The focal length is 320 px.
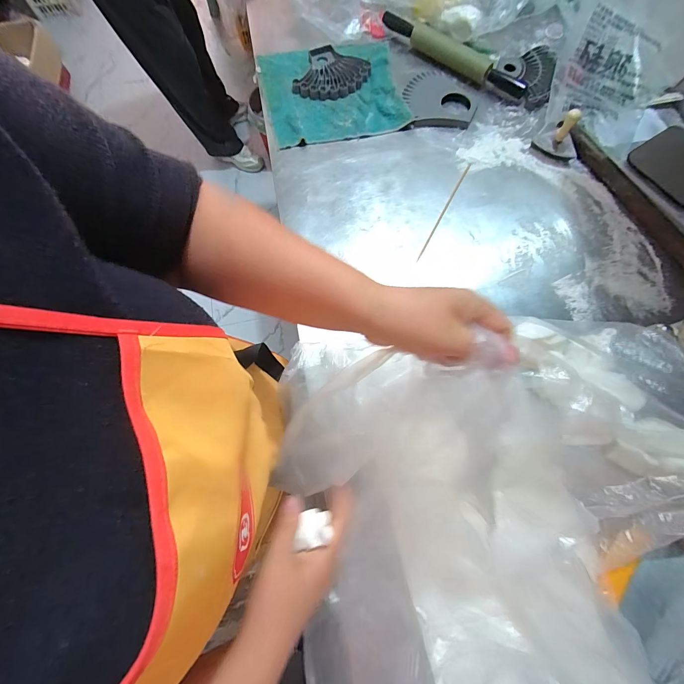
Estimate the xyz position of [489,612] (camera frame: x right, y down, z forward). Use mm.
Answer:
(178, 326, 392)

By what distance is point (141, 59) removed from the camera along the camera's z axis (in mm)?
1212

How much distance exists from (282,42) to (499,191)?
2.217ft

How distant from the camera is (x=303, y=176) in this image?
609 millimetres

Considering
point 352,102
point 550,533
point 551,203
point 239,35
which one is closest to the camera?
point 550,533

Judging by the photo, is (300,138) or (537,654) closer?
(537,654)

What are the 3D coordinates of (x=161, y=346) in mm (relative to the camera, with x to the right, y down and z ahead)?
(-100, 2, 179)

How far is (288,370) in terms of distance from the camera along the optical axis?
474mm

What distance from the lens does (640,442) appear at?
1.363 feet

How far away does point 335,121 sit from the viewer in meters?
0.646

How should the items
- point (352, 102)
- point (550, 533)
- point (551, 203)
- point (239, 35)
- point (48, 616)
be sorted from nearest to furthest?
1. point (48, 616)
2. point (550, 533)
3. point (551, 203)
4. point (352, 102)
5. point (239, 35)

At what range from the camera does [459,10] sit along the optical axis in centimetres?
68.1

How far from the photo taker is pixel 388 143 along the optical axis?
0.629 meters

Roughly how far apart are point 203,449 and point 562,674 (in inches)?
18.86

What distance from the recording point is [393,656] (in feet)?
1.117

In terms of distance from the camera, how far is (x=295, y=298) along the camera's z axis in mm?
254

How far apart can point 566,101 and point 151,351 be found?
79.6cm

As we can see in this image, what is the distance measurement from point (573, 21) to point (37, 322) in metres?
0.996

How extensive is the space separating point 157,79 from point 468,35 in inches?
46.26

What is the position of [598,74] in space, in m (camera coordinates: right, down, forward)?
(0.489, -0.510, 0.620)

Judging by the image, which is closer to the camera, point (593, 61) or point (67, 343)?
point (67, 343)

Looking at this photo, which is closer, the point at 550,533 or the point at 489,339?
the point at 489,339

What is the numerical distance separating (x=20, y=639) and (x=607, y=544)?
521 millimetres
